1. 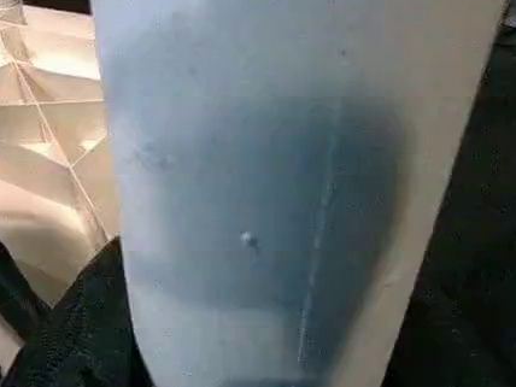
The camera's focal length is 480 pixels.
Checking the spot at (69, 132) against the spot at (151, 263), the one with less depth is the spot at (151, 263).
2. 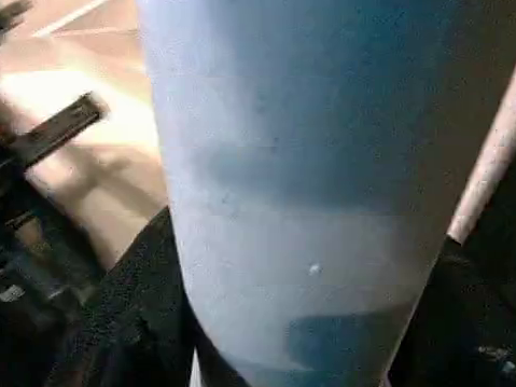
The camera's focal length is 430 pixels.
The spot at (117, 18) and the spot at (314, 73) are 35.4 cm apart.
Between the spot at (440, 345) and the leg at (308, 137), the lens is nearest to the leg at (308, 137).
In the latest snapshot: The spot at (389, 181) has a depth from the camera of 5.0 cm.
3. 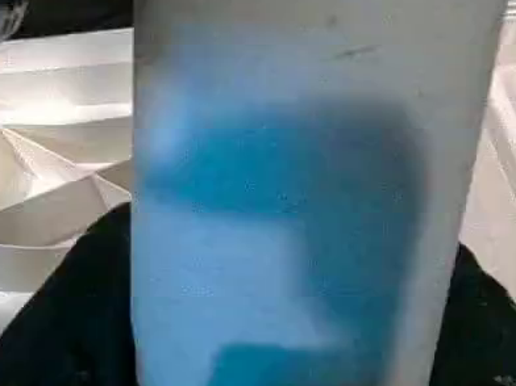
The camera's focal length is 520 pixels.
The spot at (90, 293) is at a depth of 7.3 cm.
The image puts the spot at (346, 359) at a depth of 6.6 cm.
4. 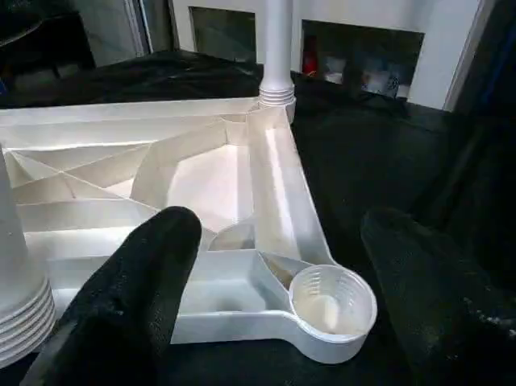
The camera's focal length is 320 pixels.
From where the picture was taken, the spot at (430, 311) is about 7.1 cm away.
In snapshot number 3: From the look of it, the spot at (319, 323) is 6.3 cm from the camera.
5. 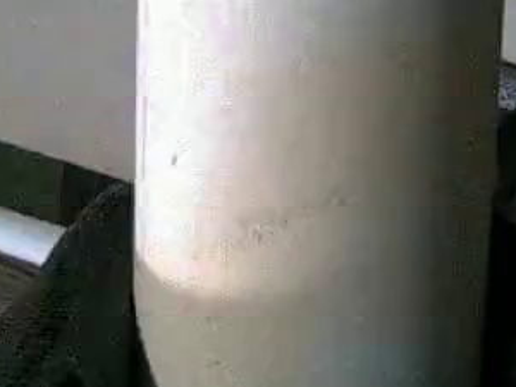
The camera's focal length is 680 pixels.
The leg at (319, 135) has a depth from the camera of 6.3 cm.
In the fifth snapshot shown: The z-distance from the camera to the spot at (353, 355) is 6.7 cm.
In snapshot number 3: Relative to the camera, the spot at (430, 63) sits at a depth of 5.3 cm.
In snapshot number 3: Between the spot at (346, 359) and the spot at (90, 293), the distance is 3.6 cm.
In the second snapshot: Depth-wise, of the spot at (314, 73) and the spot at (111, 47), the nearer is the spot at (314, 73).
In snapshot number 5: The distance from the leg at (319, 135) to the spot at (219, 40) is 1.3 cm.
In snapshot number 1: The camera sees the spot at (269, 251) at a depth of 5.1 cm.
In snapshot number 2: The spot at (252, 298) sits 6.1 cm from the camera.
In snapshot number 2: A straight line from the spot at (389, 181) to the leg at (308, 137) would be 1.1 cm long.
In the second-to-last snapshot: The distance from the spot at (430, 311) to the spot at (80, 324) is 7.1 cm.
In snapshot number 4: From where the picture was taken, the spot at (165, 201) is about 33.6 cm away.
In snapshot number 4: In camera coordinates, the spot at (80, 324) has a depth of 5.7 cm.
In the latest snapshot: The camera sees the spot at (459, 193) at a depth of 6.8 cm.
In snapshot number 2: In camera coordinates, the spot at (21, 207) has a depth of 20.6 cm.
